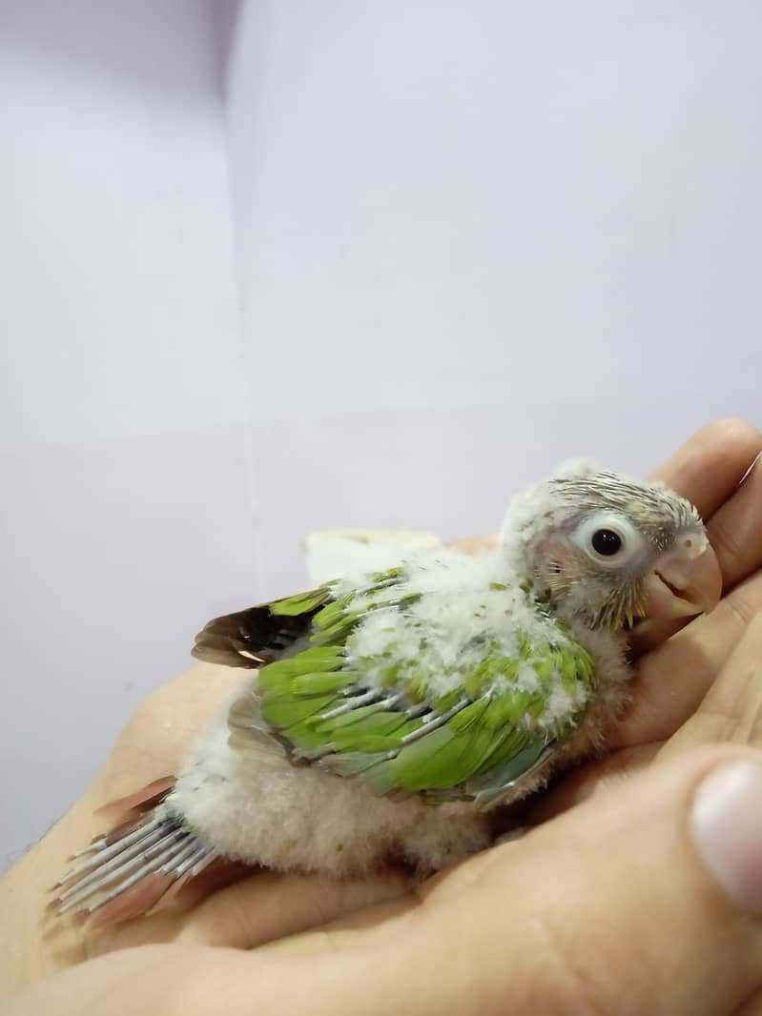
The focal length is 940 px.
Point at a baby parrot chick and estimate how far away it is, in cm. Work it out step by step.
Position in the image: (409, 699)
Endpoints: (59, 907), (699, 521)
Apparent size = √((699 − 59)² + (907 − 521)²) = 747 px
Real size ≈ 12.5 cm
Depth = focal length × real size ÷ apparent size = 940 × 12.5 ÷ 747 = 15.7 cm
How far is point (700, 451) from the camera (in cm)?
17.3
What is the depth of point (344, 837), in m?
0.15
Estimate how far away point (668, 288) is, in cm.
20.9
